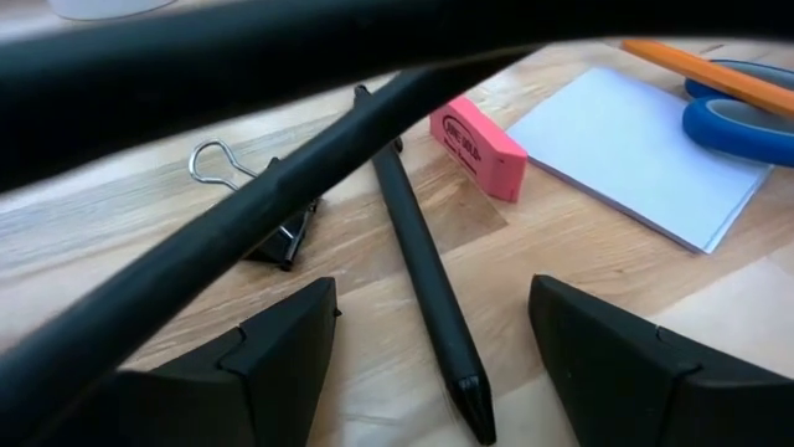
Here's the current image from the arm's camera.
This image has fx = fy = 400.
**Question:** In the camera's view, which way, right or left, should the binder clip be pushed to move it away from the gripper?
**Answer:** left

**Question:** If only the left half of the picture were kept, would the binder clip be cropped out?
**Answer:** no

